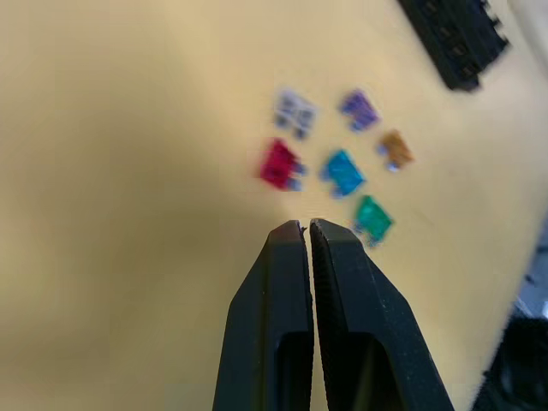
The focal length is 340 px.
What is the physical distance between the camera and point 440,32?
0.217 metres

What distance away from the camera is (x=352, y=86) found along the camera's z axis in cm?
17.6

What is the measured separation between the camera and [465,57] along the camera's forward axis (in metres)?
0.220

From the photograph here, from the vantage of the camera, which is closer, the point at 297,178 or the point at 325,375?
the point at 325,375

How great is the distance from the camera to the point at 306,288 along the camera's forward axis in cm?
6.6

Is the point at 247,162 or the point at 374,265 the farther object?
the point at 247,162

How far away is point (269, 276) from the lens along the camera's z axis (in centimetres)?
6.8

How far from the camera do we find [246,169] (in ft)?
0.422

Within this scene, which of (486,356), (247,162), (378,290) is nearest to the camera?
(378,290)

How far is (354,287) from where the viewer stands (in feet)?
0.216

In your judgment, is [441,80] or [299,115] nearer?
[299,115]

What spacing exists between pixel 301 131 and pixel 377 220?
55 mm

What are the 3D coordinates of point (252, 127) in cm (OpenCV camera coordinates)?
(-0.9, -3.1, 13.5)

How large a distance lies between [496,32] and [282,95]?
0.173 m

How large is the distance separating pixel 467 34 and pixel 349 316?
23.2cm

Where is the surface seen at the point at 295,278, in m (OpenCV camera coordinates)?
(0.004, 0.015, 0.067)

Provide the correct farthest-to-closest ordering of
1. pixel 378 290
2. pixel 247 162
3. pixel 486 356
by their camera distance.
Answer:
pixel 486 356, pixel 247 162, pixel 378 290

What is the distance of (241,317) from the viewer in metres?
0.065

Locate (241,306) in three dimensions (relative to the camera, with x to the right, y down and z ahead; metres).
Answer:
(-0.007, 0.020, 0.067)

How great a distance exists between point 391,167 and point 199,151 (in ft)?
0.342

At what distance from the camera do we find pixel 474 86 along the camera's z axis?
0.784 ft

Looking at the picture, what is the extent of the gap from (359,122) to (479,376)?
0.150m
